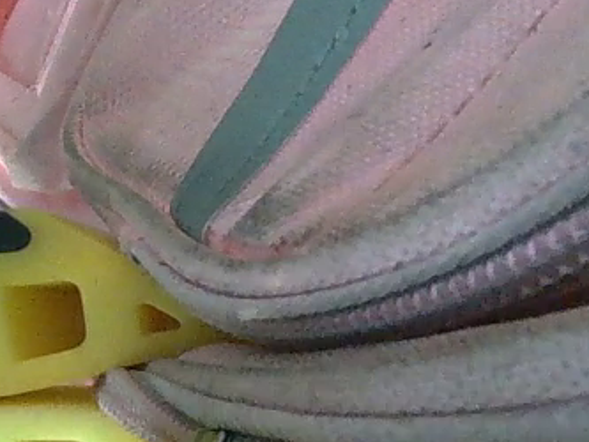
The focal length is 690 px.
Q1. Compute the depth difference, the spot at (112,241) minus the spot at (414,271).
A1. about 3.8 cm

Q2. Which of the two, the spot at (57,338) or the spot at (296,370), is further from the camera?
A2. the spot at (57,338)

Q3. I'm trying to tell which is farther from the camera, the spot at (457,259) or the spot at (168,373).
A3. the spot at (168,373)

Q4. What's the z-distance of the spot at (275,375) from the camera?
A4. about 7.4 cm

